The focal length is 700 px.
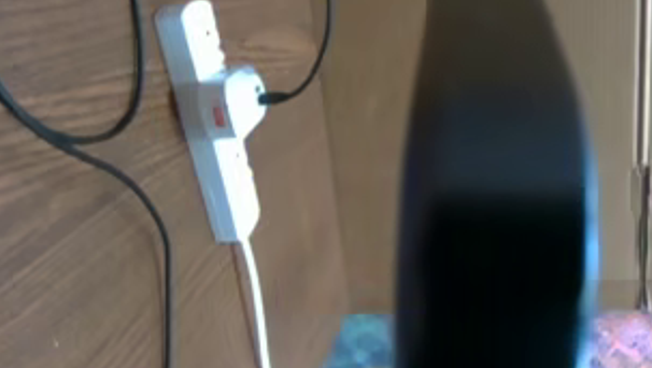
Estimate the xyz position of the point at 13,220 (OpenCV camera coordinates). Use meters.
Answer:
(-0.168, 0.021, 0.409)

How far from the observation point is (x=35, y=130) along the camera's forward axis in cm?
42.4

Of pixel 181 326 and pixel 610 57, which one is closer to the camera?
pixel 181 326

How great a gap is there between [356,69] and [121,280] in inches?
21.84

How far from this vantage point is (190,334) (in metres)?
0.587

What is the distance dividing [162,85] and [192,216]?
0.110 meters

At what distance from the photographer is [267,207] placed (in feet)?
2.510

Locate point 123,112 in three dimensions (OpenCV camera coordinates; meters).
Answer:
(-0.138, -0.048, 0.515)

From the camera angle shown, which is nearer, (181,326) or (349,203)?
(181,326)

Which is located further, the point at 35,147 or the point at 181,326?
the point at 181,326

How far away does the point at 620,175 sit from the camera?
0.899 m

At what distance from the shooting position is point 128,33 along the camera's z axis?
0.528 m

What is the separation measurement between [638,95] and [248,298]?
55.6cm

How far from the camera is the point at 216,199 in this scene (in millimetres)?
622

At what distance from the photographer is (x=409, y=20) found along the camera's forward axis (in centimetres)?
93.4

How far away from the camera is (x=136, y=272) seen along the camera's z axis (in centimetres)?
51.7

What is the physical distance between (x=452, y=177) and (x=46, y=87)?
43.4cm

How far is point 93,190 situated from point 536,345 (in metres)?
0.461

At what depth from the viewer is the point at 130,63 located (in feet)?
1.735

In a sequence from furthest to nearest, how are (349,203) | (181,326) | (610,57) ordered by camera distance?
(349,203) > (610,57) > (181,326)

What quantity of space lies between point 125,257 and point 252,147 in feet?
0.834

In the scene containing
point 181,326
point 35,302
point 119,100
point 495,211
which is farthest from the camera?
point 181,326

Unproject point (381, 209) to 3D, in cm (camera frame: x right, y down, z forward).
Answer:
(8.4, 3.8, 101.9)
